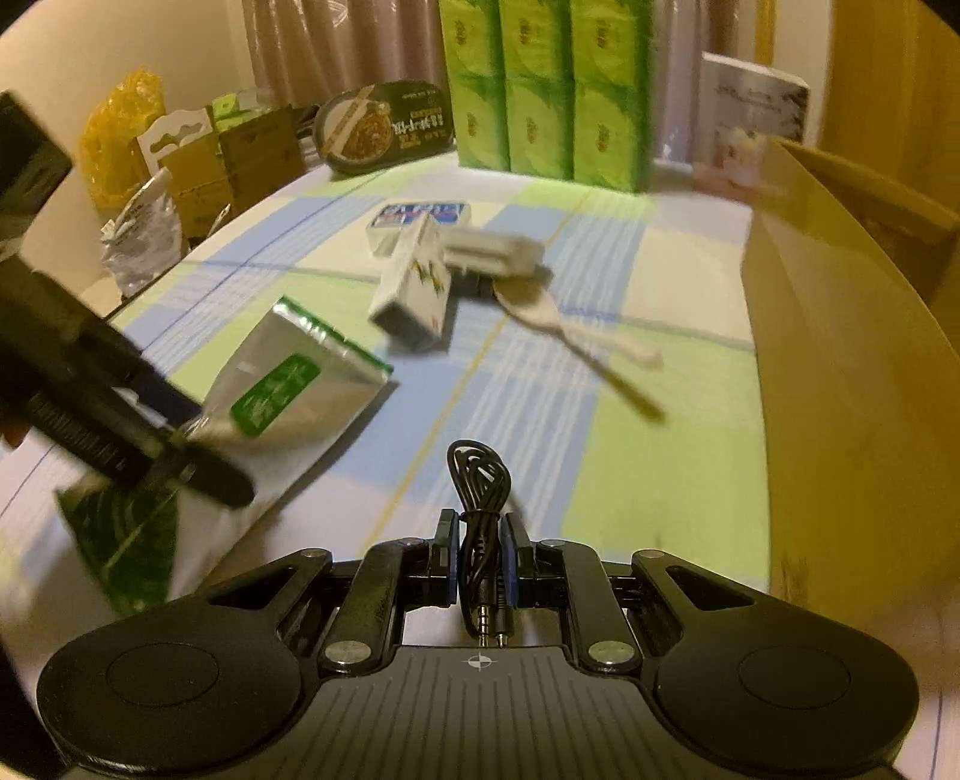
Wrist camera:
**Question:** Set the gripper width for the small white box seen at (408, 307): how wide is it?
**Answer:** 4.5 centimeters

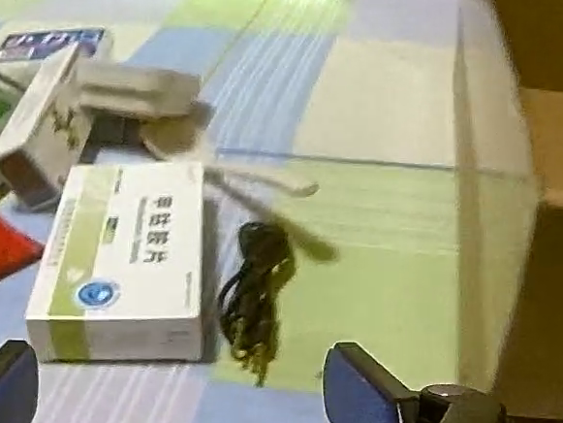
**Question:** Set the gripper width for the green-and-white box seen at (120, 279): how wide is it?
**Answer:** 6.9 centimeters

